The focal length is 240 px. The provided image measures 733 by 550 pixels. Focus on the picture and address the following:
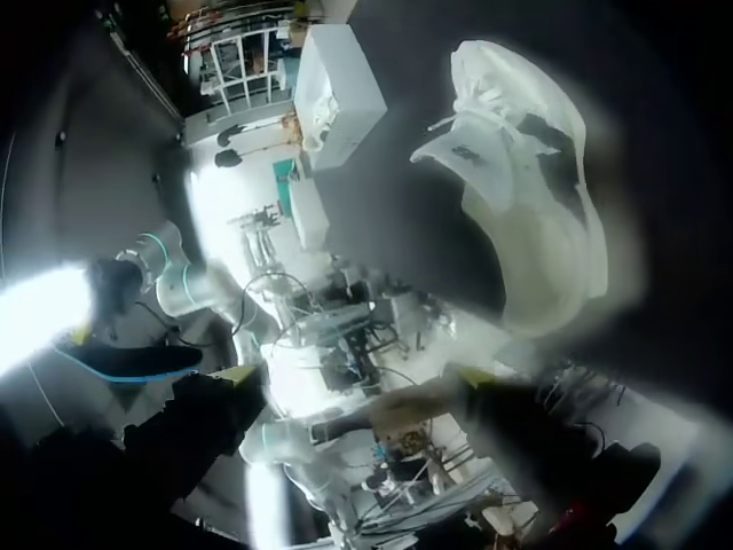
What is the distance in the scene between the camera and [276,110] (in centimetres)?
397.3

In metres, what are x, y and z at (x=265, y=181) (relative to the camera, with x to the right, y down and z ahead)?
(-1.771, -1.834, 4.112)

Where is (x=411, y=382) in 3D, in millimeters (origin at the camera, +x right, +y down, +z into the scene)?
(777, 1512, 3230)

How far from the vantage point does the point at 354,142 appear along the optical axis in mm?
537

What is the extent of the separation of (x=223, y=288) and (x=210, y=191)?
4519 mm

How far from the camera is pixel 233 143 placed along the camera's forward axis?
3.84 m

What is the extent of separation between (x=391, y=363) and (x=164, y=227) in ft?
13.22

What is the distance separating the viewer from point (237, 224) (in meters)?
1.58

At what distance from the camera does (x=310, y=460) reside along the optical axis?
0.51 metres

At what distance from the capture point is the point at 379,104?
37.7 cm

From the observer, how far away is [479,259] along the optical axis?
0.32 m

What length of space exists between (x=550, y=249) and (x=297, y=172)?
159.0 centimetres

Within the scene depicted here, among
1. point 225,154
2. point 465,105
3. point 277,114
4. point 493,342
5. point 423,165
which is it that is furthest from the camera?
point 277,114

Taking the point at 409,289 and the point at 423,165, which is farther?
the point at 409,289

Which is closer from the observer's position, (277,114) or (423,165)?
(423,165)

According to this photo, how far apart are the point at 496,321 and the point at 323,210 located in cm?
108.7

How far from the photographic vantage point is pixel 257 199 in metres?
4.10

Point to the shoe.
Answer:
[538,205]
